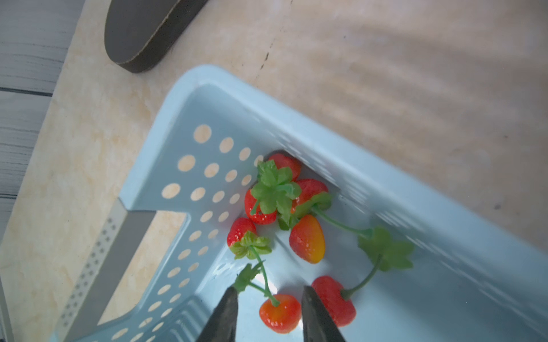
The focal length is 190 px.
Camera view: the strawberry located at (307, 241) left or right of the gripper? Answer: Right
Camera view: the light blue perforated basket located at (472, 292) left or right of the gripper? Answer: Right
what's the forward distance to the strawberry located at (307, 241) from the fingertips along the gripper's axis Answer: Roughly 0.018 m
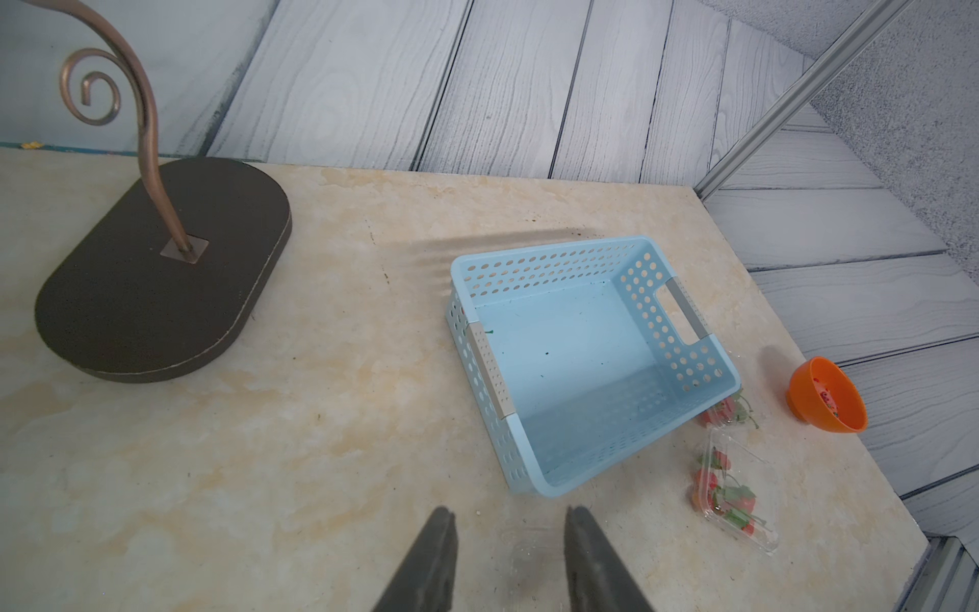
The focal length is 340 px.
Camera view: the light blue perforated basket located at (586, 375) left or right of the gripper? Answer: Right
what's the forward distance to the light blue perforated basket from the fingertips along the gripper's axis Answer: Roughly 0.270 m
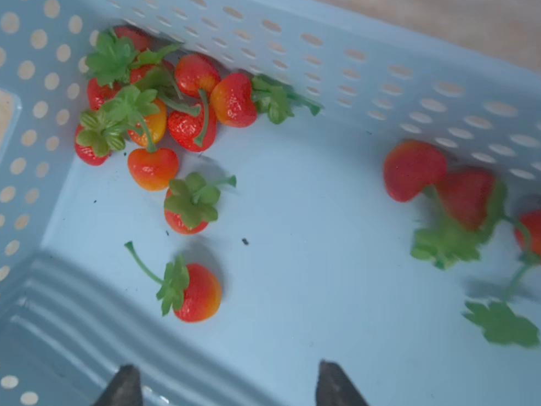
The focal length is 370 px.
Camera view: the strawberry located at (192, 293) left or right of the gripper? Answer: Left
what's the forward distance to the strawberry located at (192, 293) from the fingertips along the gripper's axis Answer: Roughly 0.073 m
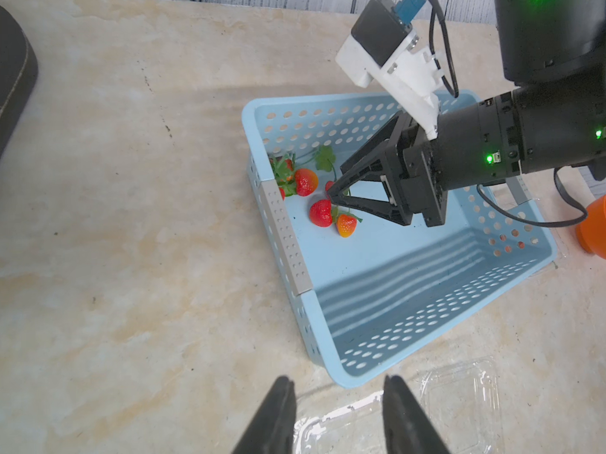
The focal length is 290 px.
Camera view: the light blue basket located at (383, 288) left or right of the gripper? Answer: Right
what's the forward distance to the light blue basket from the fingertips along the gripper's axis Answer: Roughly 0.174 m
